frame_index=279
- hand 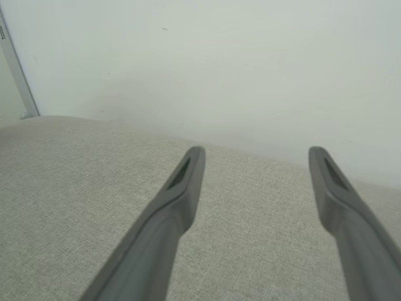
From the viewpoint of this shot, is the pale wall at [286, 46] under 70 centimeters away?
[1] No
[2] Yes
[2]
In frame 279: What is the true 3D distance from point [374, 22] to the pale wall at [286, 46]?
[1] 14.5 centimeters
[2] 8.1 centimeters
[1]
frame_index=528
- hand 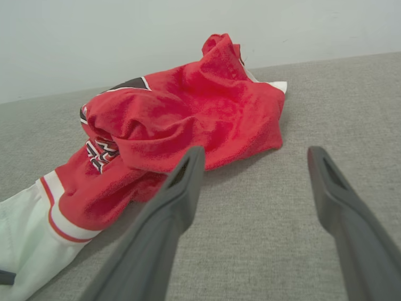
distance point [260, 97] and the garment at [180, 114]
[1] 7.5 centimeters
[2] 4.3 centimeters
[1]
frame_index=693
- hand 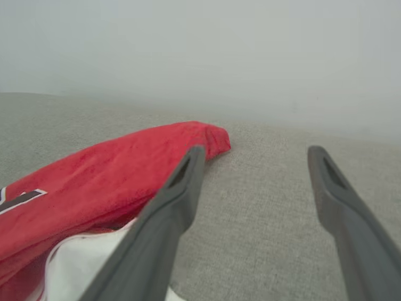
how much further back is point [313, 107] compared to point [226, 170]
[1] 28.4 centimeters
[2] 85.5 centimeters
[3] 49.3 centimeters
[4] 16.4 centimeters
[4]
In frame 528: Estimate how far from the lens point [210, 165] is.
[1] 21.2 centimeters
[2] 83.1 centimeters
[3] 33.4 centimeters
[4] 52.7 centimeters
[1]
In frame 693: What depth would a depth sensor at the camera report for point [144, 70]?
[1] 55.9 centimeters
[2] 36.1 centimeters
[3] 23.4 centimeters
[1]
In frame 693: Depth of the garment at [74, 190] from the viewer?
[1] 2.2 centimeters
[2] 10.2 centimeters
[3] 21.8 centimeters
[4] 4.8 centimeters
[3]
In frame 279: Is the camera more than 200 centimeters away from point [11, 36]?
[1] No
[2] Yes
[1]
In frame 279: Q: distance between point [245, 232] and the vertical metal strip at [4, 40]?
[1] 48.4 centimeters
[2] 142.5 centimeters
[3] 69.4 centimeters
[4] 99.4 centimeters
[4]
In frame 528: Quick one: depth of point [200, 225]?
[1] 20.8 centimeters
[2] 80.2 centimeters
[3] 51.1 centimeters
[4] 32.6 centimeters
[1]
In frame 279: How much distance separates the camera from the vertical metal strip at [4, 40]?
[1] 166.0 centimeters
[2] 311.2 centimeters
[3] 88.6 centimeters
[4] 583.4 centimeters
[3]
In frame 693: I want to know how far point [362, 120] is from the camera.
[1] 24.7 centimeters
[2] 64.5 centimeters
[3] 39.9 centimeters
[3]
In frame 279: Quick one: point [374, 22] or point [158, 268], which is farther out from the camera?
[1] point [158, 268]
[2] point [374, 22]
[2]
